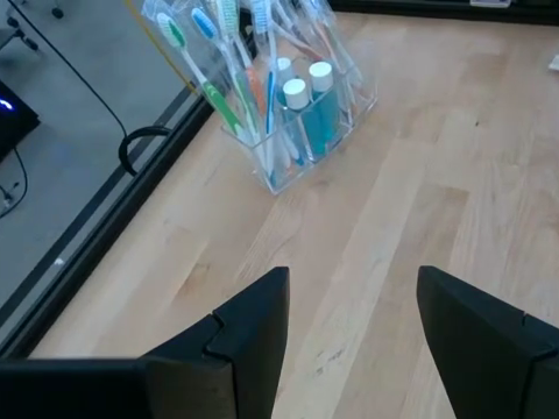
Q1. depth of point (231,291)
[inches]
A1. ~14.7 inches

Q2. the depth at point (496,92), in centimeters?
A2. ~41.7 centimeters

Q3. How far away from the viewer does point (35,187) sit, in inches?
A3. ~76.7 inches

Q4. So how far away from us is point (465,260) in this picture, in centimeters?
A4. ~32.4 centimeters

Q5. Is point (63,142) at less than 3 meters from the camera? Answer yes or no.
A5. yes

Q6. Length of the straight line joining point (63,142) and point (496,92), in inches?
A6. ~86.4 inches

